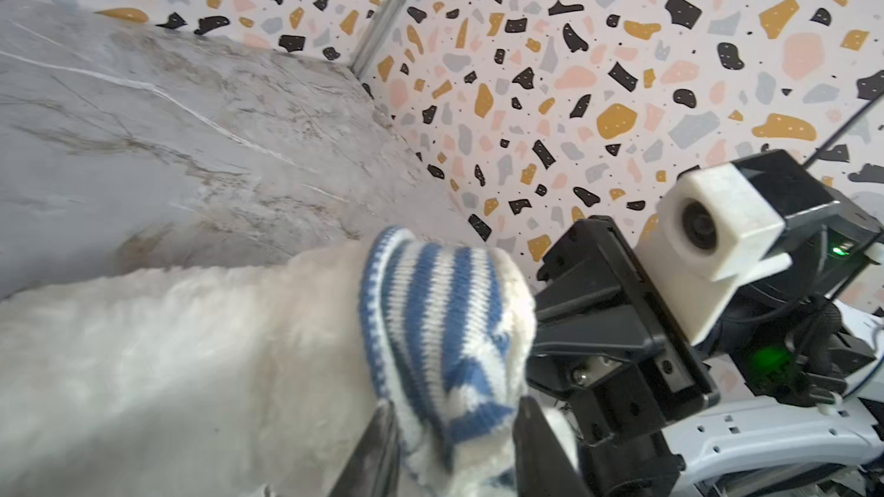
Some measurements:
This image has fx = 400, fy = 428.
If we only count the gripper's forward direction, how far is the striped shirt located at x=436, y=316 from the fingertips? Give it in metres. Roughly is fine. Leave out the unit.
0.04
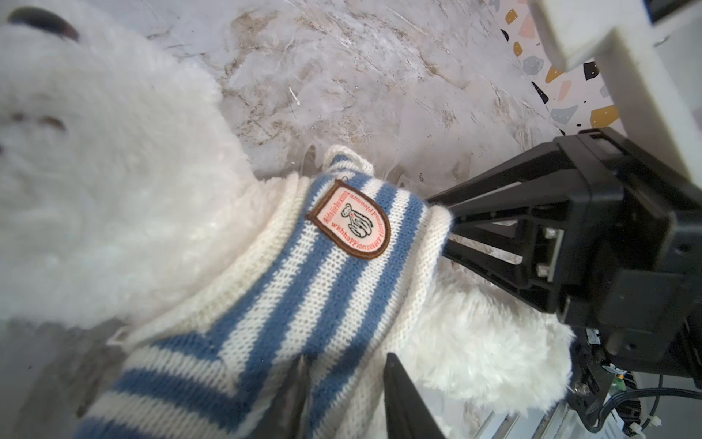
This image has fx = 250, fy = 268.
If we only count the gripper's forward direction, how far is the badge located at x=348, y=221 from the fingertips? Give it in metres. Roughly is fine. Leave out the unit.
0.04
